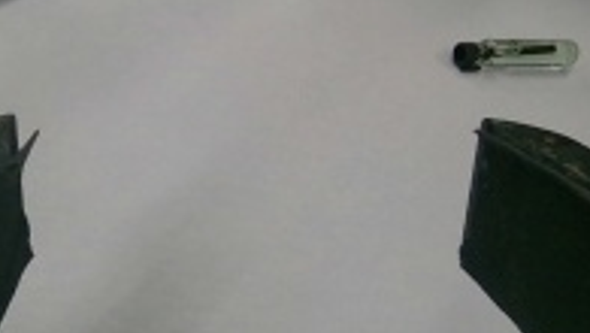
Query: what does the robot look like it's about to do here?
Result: It looks like the gripper is open and getting ready to pick up something small from the surface.
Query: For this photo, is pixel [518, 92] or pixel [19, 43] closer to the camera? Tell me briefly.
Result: It's pixel [19, 43].
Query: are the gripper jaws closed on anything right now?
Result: No, they're open and empty.
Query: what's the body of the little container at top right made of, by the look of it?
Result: It looks like clear glass or plastic.
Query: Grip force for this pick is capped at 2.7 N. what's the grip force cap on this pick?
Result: The grip force is capped at 2.7 N.
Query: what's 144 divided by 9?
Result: 144 divided by 9 is 16.
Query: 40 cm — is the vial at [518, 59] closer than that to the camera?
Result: Yes.
